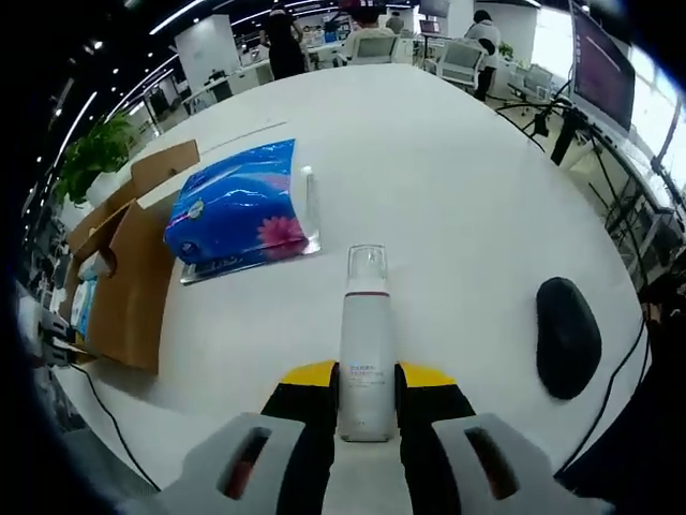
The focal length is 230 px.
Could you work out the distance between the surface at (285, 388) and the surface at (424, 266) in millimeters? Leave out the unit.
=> 133
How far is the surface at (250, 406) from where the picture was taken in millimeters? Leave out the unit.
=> 125
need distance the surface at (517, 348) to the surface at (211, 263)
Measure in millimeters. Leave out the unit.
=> 272
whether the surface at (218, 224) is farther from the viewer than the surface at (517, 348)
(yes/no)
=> yes
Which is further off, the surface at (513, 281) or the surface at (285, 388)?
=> surface at (513, 281)
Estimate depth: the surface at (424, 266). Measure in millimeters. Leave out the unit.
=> 172
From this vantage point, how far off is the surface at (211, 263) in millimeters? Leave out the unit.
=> 184
